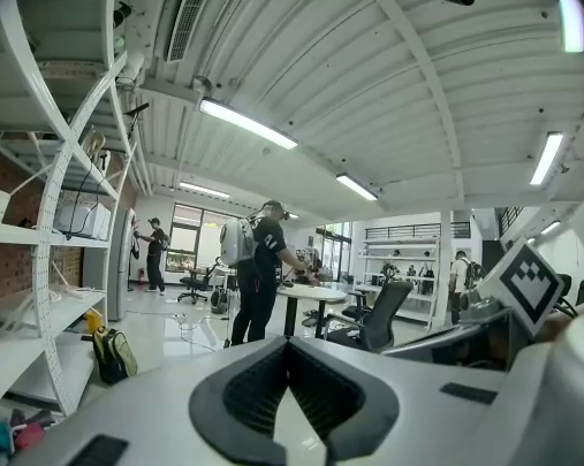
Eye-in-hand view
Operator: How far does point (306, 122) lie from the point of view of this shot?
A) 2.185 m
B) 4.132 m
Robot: A
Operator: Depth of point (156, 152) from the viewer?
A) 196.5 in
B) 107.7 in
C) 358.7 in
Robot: B
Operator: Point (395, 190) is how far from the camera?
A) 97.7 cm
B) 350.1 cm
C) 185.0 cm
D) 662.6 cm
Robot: B
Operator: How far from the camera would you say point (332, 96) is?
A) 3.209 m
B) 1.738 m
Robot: B
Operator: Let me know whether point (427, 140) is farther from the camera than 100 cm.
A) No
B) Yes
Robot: B
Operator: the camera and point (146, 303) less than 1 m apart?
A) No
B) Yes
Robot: A
